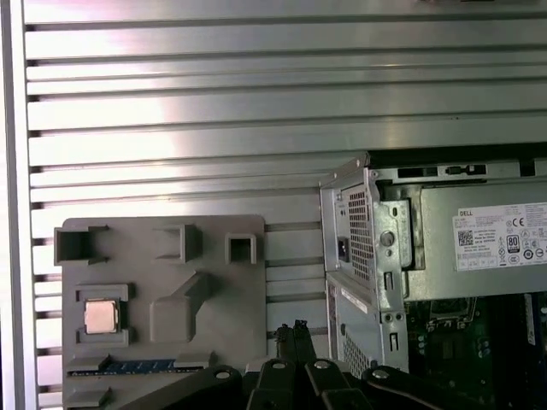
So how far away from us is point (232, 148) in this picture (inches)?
15.0 inches.

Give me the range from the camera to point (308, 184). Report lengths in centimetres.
38.5 centimetres.

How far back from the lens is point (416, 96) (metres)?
0.395 metres.

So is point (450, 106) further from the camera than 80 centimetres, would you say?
No.

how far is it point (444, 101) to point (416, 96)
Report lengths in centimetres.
3.5 centimetres.

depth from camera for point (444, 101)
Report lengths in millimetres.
397 millimetres.

